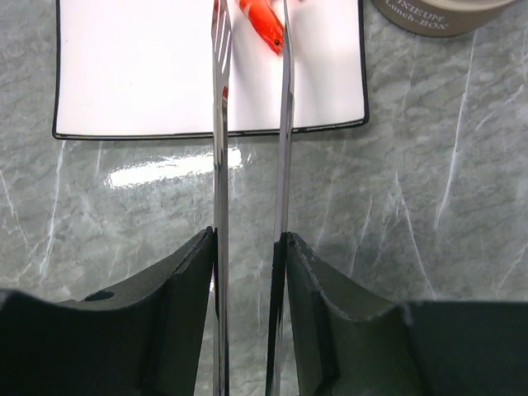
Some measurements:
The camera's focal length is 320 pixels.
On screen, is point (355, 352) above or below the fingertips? below
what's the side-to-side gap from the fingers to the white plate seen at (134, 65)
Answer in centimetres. 8.7cm to the left
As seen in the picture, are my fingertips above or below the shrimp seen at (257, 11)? below
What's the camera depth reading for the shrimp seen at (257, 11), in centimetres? approx. 21.7cm
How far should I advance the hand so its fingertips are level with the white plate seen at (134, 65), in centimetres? approx. 13.5cm
